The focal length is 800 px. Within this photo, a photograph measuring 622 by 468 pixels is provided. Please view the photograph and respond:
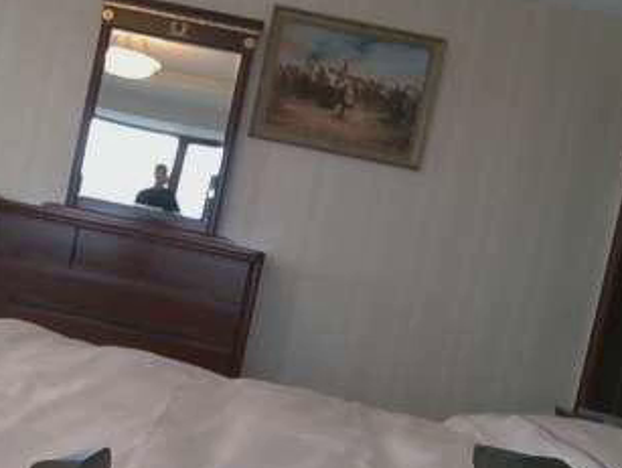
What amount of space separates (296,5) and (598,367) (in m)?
2.091

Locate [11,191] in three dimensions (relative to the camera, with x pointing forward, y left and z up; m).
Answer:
(3.515, 1.348, 0.191)

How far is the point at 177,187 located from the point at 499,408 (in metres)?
1.774

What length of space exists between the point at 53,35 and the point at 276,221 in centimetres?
129.8

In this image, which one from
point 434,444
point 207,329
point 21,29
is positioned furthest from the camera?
point 21,29

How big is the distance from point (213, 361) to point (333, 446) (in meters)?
1.953

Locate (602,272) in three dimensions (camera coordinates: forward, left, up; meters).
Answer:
(3.728, -1.317, -0.180)

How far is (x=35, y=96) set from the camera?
3530 mm

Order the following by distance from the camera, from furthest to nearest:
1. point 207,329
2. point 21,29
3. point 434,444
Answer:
1. point 21,29
2. point 207,329
3. point 434,444

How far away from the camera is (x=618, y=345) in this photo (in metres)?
3.546

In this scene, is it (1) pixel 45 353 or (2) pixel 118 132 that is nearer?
(1) pixel 45 353

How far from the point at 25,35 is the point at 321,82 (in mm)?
1338

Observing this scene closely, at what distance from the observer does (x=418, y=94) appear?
144.70 inches

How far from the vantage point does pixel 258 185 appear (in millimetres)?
3617

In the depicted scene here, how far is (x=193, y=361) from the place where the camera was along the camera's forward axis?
3.106 m

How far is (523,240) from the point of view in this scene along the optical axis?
371.1 centimetres

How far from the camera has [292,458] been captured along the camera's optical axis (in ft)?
3.571

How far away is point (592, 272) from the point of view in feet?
12.244

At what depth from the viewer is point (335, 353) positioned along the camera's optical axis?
142.99 inches

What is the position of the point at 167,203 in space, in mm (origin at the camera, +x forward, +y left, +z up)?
(3560, 647, 134)

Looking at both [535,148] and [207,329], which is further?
[535,148]

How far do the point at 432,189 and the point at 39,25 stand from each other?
190.9cm

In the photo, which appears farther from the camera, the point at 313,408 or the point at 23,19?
the point at 23,19
